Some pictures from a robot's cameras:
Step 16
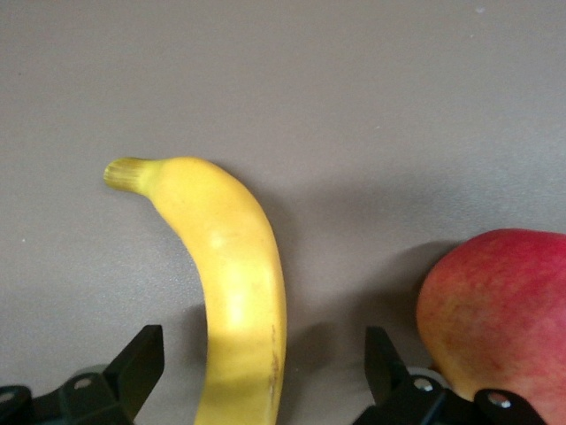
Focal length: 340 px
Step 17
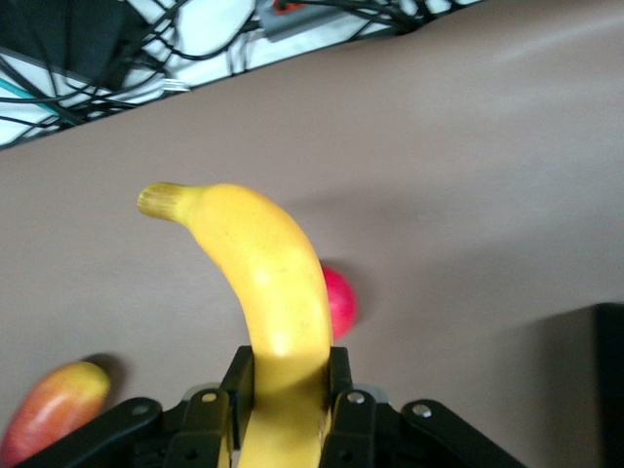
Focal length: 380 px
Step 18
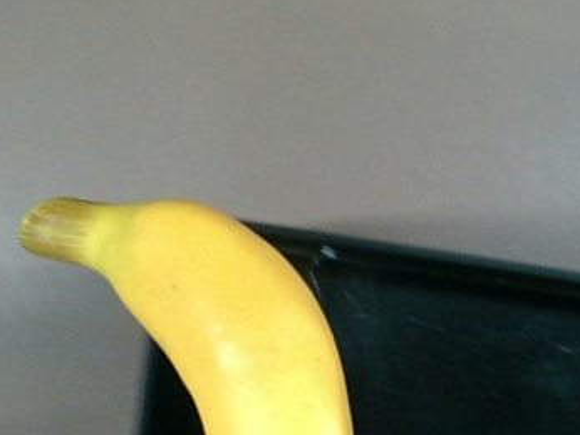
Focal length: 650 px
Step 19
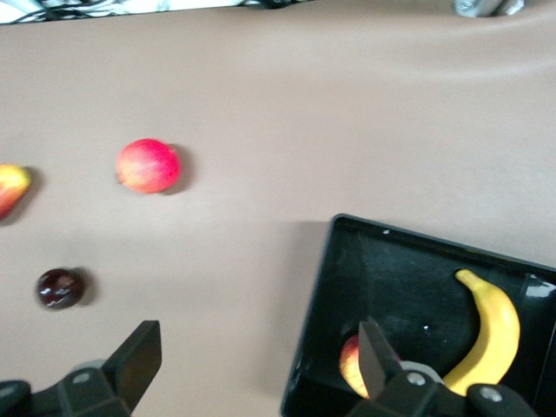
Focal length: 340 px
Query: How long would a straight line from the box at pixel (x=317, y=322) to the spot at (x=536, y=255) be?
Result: 298 mm
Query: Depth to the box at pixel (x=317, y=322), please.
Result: 467 mm
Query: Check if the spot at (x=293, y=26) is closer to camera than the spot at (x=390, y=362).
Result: no
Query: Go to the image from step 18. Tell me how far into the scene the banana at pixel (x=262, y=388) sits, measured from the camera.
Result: 141 mm
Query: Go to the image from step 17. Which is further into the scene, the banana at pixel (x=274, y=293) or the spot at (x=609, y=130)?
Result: the spot at (x=609, y=130)
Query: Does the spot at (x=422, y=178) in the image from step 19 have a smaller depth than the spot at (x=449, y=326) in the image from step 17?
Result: no
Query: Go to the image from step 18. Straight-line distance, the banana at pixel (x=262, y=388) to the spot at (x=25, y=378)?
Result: 266 mm
